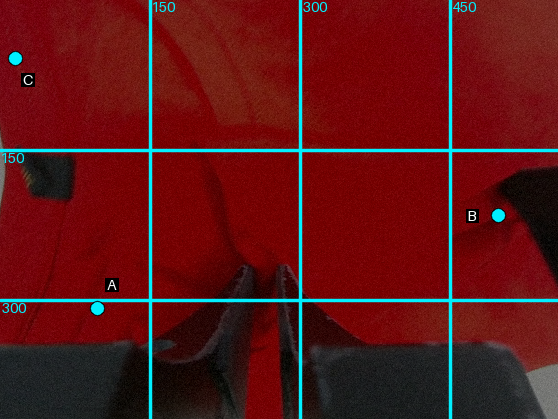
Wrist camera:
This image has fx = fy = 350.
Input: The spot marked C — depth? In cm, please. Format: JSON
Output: {"estimate_cm": 11.8}
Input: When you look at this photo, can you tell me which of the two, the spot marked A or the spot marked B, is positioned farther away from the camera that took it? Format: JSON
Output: {"estimate": "spot marked B"}
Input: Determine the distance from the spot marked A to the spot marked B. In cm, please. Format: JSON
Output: {"estimate_cm": 20.6}
